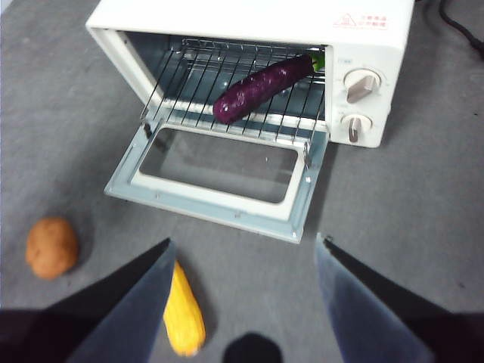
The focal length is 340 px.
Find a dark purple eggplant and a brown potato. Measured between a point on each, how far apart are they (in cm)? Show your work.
Dark purple eggplant: pixel (262, 88), depth ≈ 42.6 cm
Brown potato: pixel (51, 248), depth ≈ 45.8 cm
Offset in the image plane ≈ 34.9 cm
Depth offset = 45.8 − 42.6 = 3.2 cm
Straight-line distance = √(offset in the image plane² + depth offset²) = √(34.9² + 3.2²) = 35.0 cm
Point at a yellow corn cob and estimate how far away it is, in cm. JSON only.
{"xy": [184, 318], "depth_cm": 39.8}
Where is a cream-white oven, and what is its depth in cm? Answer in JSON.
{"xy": [265, 17], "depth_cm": 35.0}
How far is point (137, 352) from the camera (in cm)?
8.2
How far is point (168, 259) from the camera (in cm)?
10.6
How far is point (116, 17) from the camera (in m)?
0.40
